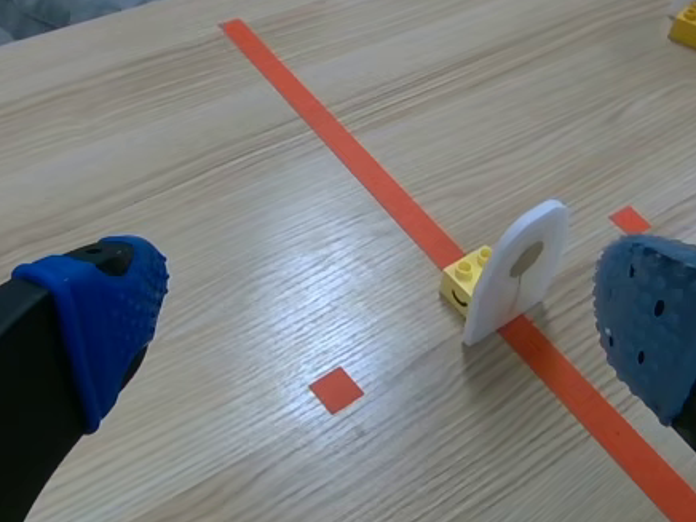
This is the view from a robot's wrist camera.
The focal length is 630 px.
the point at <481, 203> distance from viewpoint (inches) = 15.6
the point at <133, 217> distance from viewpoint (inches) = 15.0
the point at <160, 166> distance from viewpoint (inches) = 16.0
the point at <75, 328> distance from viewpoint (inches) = 3.6
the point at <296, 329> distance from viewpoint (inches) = 13.2
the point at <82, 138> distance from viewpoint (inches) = 16.6
